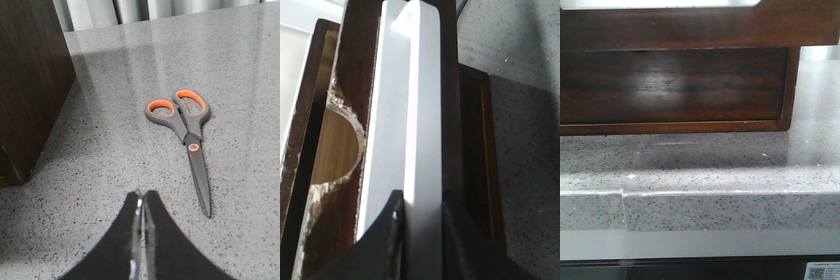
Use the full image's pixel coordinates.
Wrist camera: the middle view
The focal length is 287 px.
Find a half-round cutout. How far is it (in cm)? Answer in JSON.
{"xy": [344, 146], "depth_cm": 13.2}
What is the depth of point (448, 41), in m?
0.17
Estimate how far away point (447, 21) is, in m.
0.18
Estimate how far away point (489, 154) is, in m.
0.31
